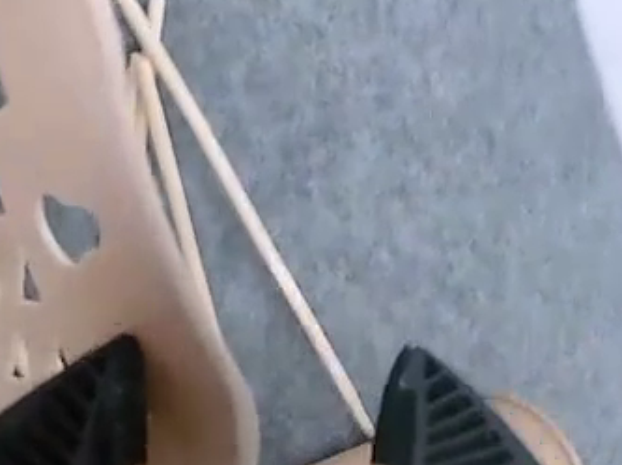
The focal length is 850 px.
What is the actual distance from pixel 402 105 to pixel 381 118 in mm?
17

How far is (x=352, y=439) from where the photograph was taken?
356 millimetres

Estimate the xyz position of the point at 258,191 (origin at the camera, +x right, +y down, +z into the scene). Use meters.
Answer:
(-0.020, -0.016, 0.330)

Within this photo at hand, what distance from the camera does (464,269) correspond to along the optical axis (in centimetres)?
41.5

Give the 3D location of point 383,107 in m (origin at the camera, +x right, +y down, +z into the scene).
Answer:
(0.032, -0.056, 0.385)

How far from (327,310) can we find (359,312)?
0.062 ft

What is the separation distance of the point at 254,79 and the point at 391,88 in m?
0.08

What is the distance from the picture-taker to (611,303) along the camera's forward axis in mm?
503

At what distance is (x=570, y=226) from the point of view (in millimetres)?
481

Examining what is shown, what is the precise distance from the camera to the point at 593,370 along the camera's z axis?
48.6cm

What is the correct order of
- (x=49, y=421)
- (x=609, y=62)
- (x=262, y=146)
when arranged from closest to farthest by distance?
(x=49, y=421)
(x=262, y=146)
(x=609, y=62)

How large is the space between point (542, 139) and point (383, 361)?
0.17m

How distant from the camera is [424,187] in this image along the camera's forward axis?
1.313 feet

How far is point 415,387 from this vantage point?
4.84 inches

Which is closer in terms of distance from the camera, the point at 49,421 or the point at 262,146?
the point at 49,421

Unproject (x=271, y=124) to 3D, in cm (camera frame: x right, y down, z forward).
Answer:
(-1.6, -4.3, 33.7)

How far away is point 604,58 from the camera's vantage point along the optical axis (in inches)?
18.49

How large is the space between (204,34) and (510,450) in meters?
0.24

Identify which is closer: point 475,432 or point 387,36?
point 475,432

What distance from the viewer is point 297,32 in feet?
1.15

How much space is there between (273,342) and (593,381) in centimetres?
23.1

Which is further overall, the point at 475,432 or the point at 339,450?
the point at 339,450

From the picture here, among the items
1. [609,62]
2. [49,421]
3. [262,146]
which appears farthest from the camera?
[609,62]
